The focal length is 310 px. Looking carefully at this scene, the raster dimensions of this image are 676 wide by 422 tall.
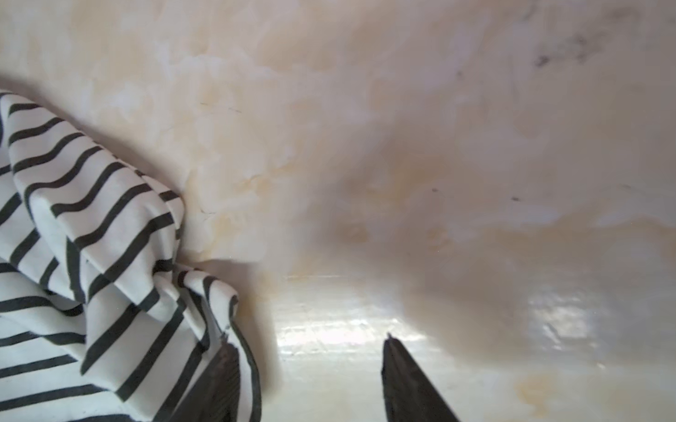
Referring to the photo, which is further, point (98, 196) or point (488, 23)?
point (98, 196)

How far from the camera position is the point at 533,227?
0.108m

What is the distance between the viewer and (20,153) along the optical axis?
0.134 metres

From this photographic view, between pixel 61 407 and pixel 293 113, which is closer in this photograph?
pixel 293 113

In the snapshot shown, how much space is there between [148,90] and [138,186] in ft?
0.147

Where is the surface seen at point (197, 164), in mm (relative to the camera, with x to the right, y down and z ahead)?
(-66, -21, 137)

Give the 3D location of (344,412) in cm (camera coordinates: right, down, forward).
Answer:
(0.2, 7.9, 14.0)

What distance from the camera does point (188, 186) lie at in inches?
5.54

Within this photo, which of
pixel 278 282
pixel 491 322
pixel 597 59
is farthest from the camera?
pixel 278 282

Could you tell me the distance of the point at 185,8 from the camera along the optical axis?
0.125 meters

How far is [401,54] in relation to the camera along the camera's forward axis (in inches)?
4.22

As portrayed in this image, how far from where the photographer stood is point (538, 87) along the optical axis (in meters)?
0.100

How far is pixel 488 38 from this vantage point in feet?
0.328

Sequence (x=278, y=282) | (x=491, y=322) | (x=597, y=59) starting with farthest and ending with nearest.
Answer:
(x=278, y=282), (x=491, y=322), (x=597, y=59)

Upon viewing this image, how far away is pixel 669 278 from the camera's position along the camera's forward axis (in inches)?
4.00

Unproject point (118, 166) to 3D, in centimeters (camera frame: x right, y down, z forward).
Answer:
(-10.2, -1.9, 13.3)

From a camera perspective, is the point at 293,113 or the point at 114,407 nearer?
the point at 293,113

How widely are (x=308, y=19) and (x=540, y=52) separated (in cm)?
7.9

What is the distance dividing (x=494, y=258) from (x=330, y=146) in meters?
0.068

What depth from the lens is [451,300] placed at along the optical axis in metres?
0.119

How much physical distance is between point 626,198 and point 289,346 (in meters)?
0.129

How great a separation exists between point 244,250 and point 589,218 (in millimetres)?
126

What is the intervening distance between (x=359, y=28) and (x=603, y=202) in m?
0.094
